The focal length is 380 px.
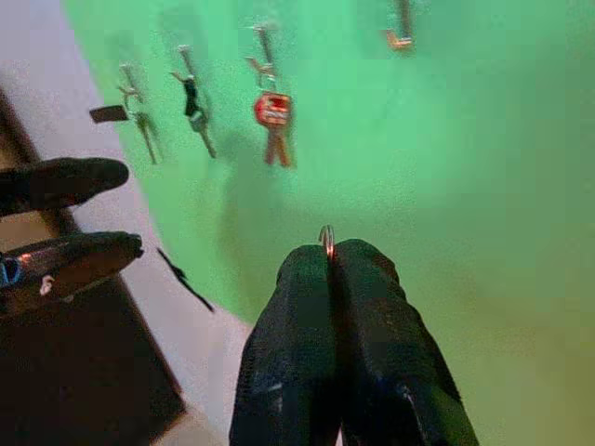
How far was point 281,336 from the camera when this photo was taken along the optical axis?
6.4 centimetres

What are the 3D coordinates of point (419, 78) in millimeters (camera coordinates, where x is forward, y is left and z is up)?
(164, -54, 62)

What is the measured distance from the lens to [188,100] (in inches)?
10.61

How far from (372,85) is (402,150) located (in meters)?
0.035

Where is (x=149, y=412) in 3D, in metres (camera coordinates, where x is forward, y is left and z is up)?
(0.862, 0.339, -0.443)

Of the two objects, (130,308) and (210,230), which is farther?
(130,308)

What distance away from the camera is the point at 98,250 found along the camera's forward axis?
0.528 ft

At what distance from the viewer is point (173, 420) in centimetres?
89.0

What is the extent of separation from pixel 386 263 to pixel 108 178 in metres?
0.191

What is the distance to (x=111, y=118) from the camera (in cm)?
40.1

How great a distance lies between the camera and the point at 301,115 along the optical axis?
221mm

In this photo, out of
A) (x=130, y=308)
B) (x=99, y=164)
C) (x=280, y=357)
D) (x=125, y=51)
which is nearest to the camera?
(x=280, y=357)

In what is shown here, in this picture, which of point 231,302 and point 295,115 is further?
point 231,302

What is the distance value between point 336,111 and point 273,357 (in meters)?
0.166

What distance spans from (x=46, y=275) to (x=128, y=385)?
809 millimetres

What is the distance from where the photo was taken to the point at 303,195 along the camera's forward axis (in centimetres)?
25.4

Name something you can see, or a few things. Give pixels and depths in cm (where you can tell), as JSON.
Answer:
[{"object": "bare hook", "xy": [401, 32], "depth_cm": 15.9}, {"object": "thin metal key ring", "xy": [326, 239]}]

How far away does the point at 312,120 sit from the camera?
21.7 cm
